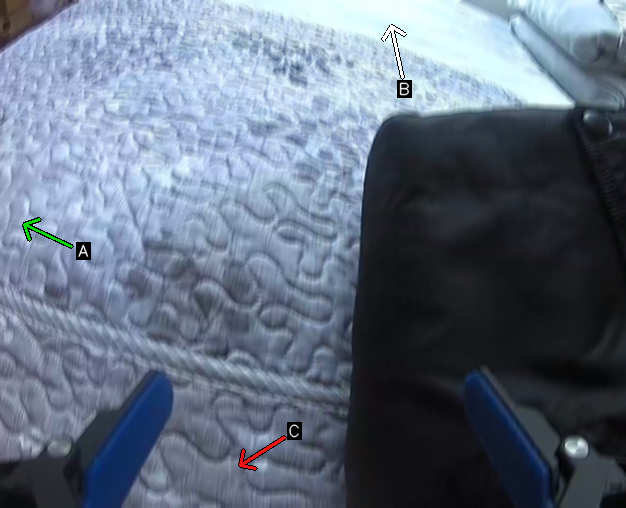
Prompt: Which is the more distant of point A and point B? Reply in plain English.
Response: That's point B.

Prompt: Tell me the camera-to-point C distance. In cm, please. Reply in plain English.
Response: I'd estimate 17.0 cm.

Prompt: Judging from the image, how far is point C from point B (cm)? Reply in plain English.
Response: Just about 86.1 cm.

